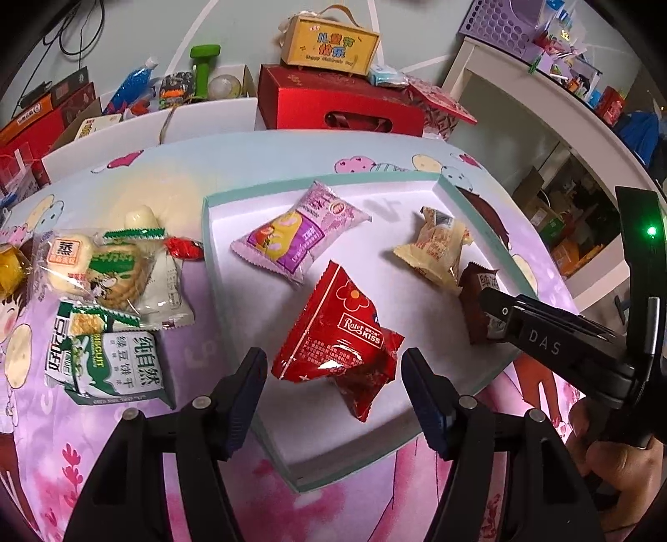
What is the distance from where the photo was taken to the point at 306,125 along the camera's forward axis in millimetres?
392

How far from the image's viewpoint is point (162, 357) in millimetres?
148

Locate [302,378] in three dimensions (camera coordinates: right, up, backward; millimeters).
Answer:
(-15, -47, -124)

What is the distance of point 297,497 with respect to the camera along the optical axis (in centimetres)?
12.4

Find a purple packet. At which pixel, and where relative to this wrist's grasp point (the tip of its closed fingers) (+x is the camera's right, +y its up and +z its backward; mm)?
[300,233], offset (-23, 73, -50)

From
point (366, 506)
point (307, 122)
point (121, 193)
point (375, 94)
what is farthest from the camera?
point (375, 94)

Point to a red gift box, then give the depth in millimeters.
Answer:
[337, 104], 386 millimeters

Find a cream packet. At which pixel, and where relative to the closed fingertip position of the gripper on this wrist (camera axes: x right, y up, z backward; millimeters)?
(437, 250), offset (90, 66, -72)

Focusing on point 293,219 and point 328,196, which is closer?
point 293,219

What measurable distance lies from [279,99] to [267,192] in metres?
0.26

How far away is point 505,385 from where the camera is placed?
7.47 inches

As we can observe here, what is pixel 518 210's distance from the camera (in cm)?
36.7

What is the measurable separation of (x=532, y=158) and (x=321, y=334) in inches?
68.45

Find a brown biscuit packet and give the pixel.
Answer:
(476, 309)

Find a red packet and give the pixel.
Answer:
(337, 337)

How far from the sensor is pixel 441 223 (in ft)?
0.72

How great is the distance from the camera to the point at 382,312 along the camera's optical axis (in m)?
0.20

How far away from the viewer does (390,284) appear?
221 millimetres

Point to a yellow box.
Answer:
(329, 41)

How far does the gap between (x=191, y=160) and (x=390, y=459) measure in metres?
0.37

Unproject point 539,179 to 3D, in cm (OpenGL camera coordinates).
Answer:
(123.9, 64.4, -105.7)

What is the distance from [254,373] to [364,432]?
0.10 metres

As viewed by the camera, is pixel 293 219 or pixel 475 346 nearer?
pixel 293 219
